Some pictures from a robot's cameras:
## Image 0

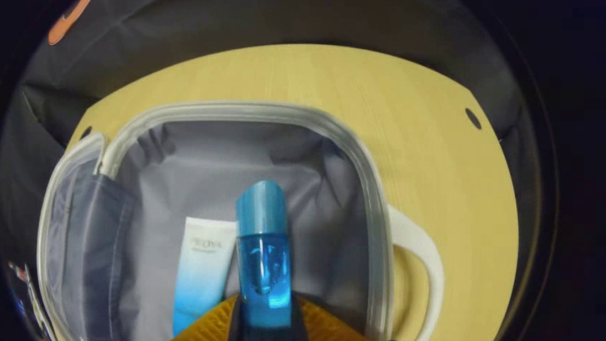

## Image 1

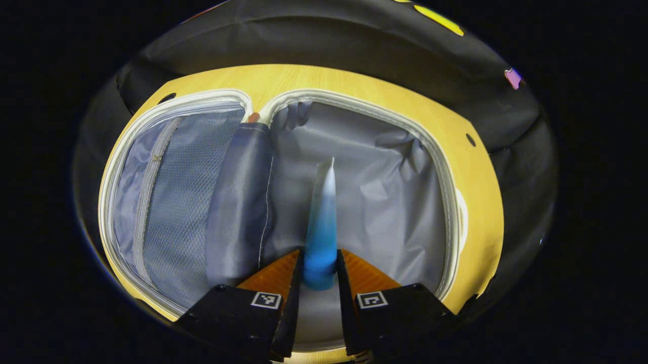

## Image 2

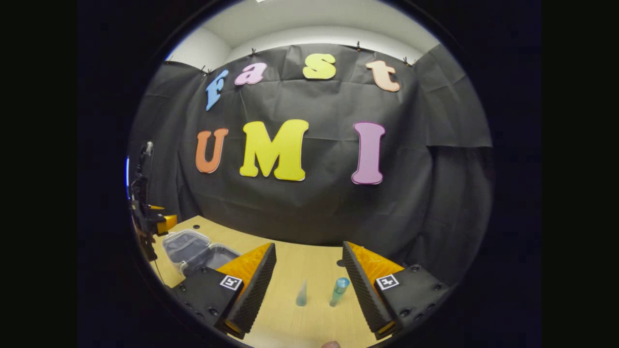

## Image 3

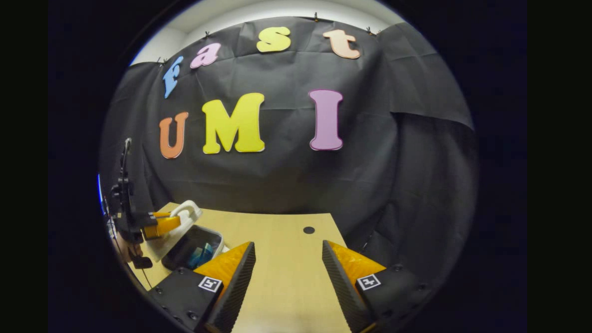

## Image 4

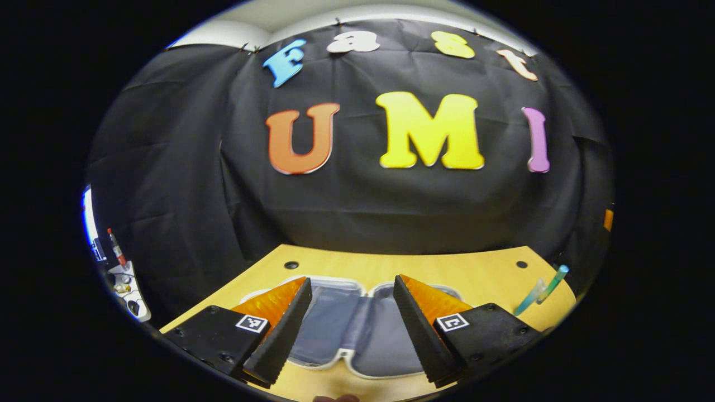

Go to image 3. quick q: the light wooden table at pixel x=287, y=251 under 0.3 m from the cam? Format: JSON {"estimate": false}
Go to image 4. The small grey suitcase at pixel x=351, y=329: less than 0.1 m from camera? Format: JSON {"estimate": false}
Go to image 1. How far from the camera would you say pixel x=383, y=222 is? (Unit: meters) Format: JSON {"estimate_m": 0.17}
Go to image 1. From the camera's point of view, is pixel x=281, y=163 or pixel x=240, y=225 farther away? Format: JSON {"estimate": "pixel x=281, y=163"}
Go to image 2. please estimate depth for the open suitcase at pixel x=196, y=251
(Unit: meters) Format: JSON {"estimate_m": 0.44}
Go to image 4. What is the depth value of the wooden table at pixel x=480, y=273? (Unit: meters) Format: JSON {"estimate_m": 0.41}
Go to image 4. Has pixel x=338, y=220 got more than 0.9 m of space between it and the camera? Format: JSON {"estimate": false}
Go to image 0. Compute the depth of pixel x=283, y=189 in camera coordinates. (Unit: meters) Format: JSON {"estimate_m": 0.20}
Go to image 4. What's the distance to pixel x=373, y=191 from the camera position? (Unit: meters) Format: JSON {"estimate_m": 0.56}
